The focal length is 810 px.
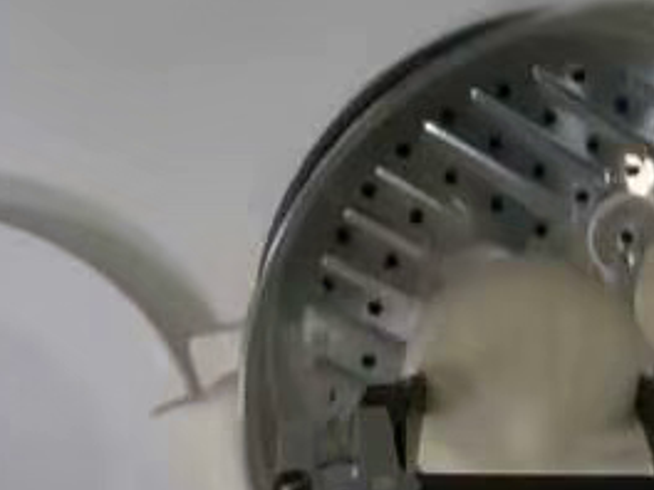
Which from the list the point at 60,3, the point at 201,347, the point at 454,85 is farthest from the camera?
the point at 60,3

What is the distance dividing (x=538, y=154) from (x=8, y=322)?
1.074ft

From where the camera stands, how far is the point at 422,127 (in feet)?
1.158

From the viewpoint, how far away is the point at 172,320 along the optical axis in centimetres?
52.4

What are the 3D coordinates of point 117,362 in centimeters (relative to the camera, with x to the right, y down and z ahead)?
(-11.9, 6.8, 51.6)

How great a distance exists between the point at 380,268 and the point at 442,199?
0.136 ft

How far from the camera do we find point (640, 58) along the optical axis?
34.7 centimetres

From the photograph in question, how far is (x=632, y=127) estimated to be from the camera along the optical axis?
0.355m

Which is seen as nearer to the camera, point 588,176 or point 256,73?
point 588,176

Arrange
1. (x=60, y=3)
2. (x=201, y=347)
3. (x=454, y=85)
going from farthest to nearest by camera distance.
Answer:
1. (x=60, y=3)
2. (x=201, y=347)
3. (x=454, y=85)

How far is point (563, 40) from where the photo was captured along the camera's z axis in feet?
1.131

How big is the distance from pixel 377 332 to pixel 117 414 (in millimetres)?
223

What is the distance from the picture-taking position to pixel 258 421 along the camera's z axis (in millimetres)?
312

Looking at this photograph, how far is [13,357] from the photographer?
522 millimetres

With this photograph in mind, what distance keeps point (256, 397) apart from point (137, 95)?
9.86 inches

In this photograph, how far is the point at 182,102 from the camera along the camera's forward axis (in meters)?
0.498

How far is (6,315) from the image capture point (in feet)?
1.685

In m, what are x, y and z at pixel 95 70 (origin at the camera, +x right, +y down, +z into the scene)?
(-0.128, -0.100, 0.494)

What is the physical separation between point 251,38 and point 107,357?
0.206 m

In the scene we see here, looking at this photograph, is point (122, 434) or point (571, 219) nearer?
point (571, 219)

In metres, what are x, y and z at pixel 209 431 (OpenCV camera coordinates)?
(-0.042, 0.070, 0.323)

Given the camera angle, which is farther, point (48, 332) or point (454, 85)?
point (48, 332)

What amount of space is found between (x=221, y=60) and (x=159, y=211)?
0.097 m
